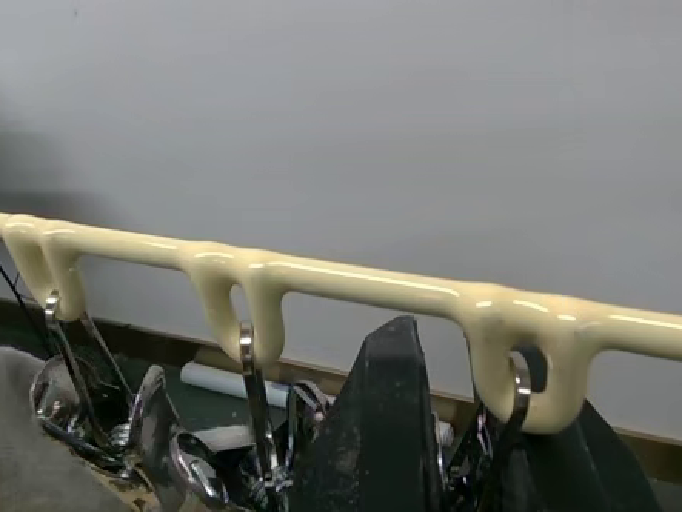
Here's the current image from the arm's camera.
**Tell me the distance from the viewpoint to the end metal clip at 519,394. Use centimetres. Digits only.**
7.0

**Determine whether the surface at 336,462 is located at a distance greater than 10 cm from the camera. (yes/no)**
no

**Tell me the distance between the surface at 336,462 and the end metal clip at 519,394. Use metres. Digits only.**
0.023

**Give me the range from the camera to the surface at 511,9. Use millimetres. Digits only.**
704

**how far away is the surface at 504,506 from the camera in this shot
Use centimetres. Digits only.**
7.0

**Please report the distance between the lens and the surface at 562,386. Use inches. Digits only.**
2.7

